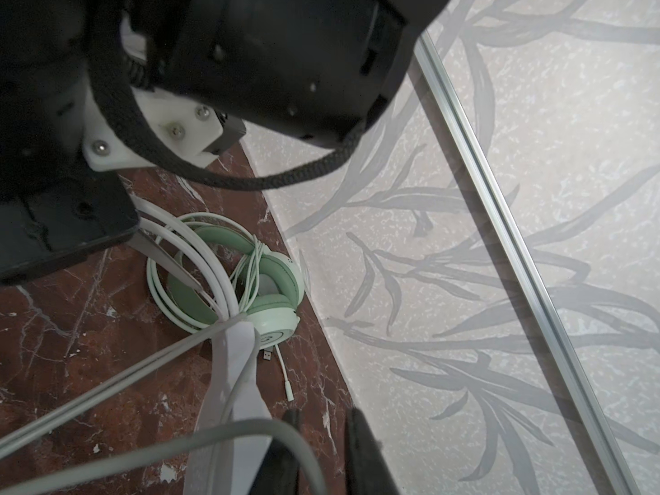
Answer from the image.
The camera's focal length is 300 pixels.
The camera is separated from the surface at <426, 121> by 21.3 in.
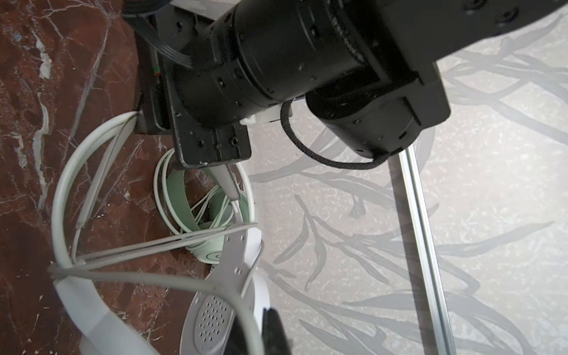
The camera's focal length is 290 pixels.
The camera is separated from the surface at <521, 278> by 23.2 in.
